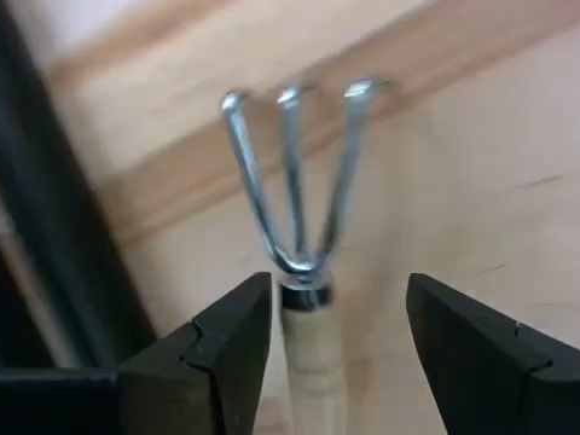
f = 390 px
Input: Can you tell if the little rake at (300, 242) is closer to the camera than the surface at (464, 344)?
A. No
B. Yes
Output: A.
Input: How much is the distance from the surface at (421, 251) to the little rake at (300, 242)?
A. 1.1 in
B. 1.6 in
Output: B.
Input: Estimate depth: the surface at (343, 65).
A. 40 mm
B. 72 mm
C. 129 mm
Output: C.
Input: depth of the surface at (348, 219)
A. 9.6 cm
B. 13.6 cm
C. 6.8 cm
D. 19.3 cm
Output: B.
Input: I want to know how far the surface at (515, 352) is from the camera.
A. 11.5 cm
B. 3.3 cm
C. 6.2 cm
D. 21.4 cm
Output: C.
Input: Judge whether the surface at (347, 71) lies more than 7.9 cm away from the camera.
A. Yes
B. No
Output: A.
